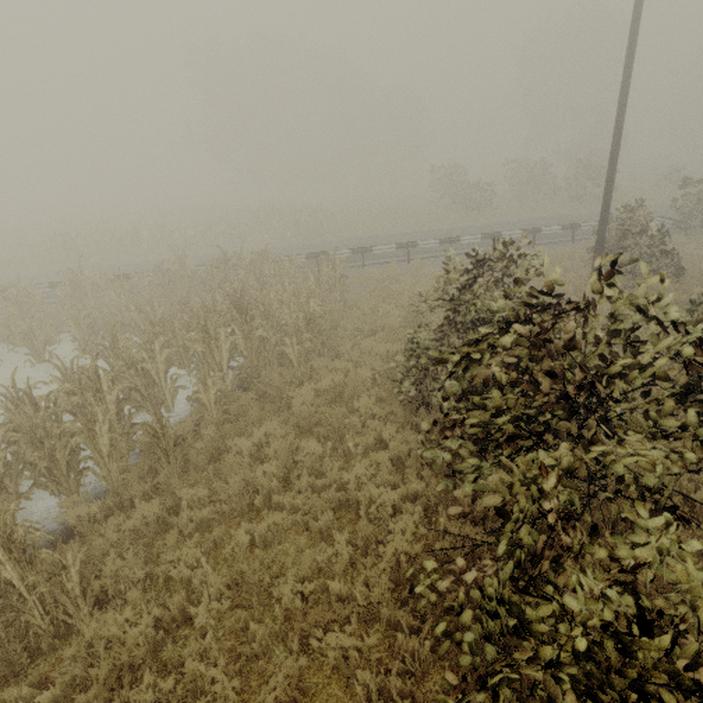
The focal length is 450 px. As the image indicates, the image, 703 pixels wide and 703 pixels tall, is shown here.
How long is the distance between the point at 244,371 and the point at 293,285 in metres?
4.08

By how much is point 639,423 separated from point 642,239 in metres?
12.4

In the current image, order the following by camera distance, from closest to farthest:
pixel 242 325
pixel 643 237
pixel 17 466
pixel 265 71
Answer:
pixel 17 466
pixel 242 325
pixel 643 237
pixel 265 71

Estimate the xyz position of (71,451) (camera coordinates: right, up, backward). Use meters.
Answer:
(-4.52, -1.60, -7.76)

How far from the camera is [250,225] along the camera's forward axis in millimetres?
33236

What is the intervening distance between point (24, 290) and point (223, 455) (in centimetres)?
1331

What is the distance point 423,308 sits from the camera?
27.2 feet

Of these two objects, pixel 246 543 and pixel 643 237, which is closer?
pixel 246 543

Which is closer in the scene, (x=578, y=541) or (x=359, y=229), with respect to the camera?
(x=578, y=541)

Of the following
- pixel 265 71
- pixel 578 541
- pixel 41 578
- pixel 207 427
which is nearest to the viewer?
pixel 578 541

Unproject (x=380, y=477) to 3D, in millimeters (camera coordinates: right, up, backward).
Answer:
(468, -1943, -7012)

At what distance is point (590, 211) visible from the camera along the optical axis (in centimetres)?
2738

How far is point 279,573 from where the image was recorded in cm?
570

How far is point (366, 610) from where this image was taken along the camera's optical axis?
5.09 m

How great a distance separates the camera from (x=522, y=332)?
4032 millimetres

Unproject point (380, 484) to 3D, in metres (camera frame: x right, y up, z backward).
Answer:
(0.46, -2.03, -6.96)
